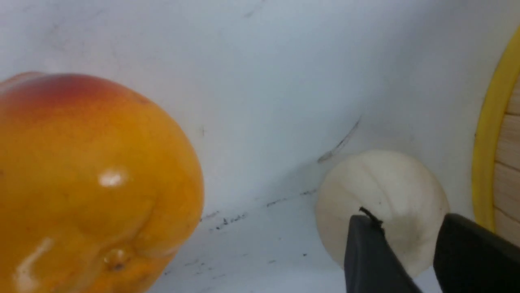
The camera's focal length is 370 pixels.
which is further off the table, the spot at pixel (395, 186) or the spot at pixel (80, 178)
the spot at pixel (80, 178)
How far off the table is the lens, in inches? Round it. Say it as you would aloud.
six inches
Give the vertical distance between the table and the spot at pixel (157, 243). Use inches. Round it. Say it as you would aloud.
two inches
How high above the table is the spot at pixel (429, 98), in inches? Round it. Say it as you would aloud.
zero inches
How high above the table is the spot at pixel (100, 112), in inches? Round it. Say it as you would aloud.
two inches
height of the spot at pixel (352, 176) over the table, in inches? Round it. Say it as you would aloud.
one inch
